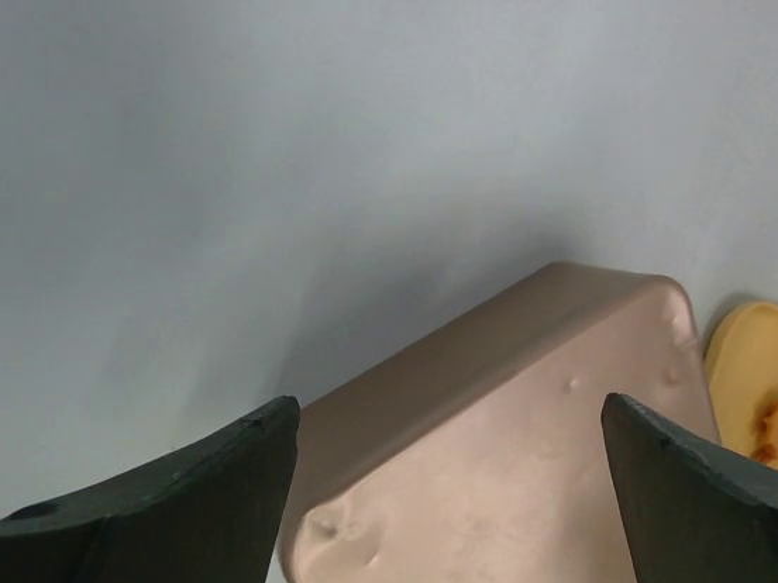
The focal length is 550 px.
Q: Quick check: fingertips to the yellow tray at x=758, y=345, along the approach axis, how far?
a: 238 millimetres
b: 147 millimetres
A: b
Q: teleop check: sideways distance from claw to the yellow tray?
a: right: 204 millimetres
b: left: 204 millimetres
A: a
